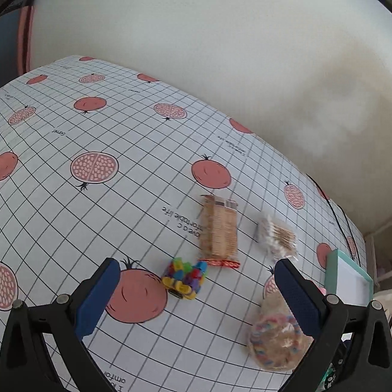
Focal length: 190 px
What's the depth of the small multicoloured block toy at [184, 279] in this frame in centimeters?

Around 16.6 cm.

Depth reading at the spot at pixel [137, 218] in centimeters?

Around 21.9 cm.

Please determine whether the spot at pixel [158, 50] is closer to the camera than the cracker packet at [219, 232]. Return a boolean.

False

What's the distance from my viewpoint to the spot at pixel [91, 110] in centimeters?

Around 29.7 cm.

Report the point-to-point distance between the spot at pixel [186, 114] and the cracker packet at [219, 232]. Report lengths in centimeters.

Around 28.4 cm.

